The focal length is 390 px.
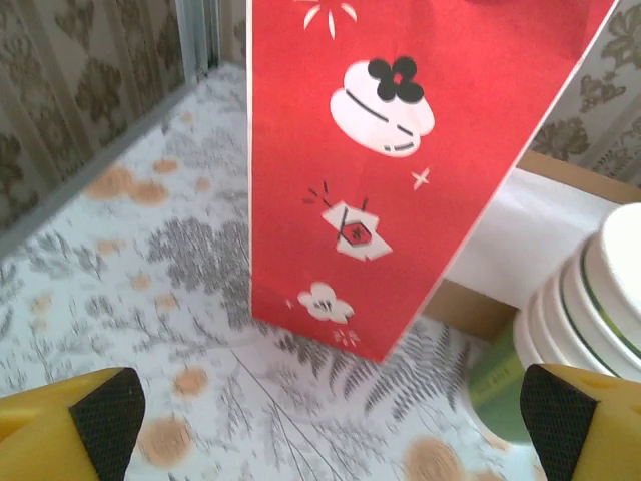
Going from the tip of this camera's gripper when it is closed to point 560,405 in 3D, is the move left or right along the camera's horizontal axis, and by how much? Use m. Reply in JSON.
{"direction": "right", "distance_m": 0.047}

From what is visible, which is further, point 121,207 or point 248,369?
point 121,207

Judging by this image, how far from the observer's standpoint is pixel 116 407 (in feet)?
0.28

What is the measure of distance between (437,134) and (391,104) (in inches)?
0.83

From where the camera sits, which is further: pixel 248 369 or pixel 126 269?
pixel 126 269

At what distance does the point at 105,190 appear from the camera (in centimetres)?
36.2

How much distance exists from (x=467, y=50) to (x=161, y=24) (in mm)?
481

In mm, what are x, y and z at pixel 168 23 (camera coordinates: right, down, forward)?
(-197, -276, 491)

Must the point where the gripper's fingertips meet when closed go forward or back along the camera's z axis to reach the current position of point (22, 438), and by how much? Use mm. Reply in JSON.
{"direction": "back", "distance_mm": 32}

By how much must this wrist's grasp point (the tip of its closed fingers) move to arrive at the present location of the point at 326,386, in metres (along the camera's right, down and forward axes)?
(0.000, 0.071, 0.190)

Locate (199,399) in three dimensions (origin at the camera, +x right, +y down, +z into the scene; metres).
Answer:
(-0.085, 0.108, 0.265)

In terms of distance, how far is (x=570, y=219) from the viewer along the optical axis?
382 millimetres

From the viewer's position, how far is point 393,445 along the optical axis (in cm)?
26.6

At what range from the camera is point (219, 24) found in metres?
0.54

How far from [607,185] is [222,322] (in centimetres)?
41.1

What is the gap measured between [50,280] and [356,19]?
300mm

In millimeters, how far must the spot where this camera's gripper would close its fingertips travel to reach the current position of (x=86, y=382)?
54

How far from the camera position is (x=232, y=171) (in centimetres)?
40.3

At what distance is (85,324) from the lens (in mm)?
284

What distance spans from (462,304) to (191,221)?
243 millimetres

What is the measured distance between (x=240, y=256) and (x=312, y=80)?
21.6 centimetres

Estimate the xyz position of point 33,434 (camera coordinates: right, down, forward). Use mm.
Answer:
(-47, 32, 63)

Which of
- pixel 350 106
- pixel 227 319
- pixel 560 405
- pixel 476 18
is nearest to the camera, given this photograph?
pixel 560 405

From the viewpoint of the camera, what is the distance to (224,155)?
0.42 metres

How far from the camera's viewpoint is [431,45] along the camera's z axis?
0.13 m

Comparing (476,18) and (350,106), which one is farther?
(350,106)

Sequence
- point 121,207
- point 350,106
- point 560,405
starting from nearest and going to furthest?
point 560,405
point 350,106
point 121,207
